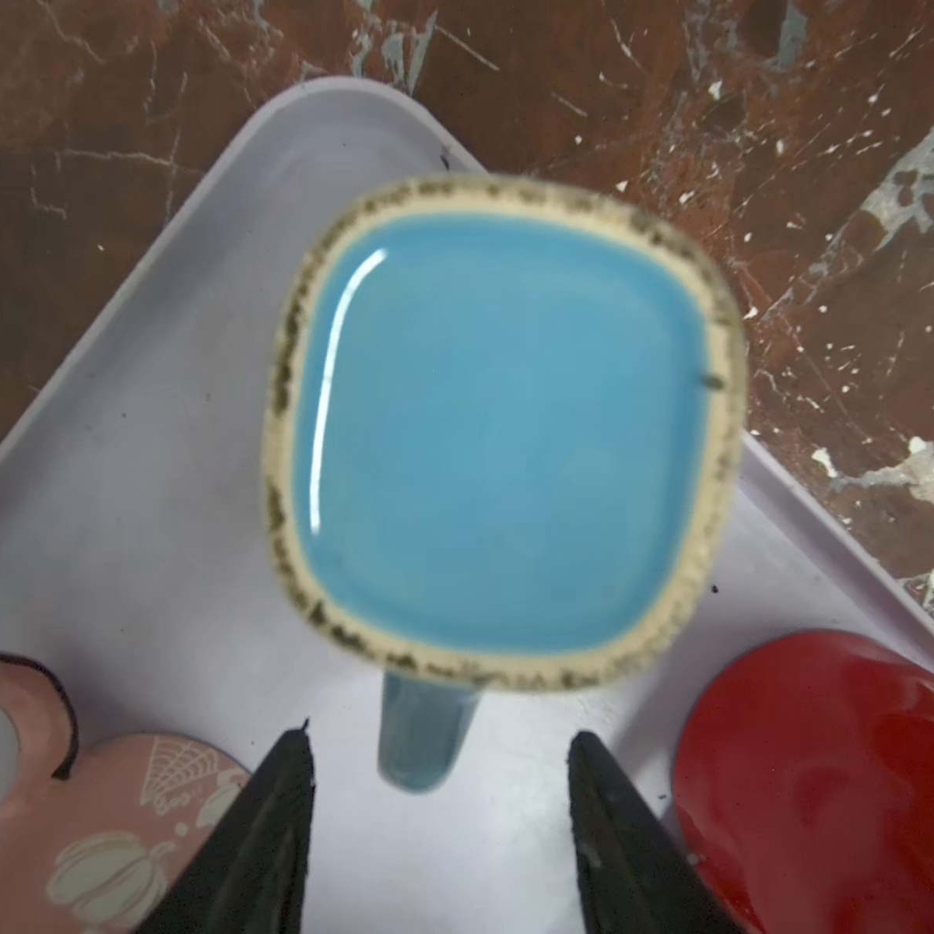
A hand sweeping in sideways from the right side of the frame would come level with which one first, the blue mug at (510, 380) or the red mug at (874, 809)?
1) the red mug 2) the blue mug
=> 1
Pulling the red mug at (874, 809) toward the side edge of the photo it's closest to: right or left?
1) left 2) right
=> 2
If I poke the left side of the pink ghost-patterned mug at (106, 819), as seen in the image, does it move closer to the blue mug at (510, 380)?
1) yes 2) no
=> 1
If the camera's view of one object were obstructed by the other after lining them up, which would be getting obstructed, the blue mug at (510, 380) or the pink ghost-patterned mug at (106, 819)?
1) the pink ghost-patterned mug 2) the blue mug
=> 1
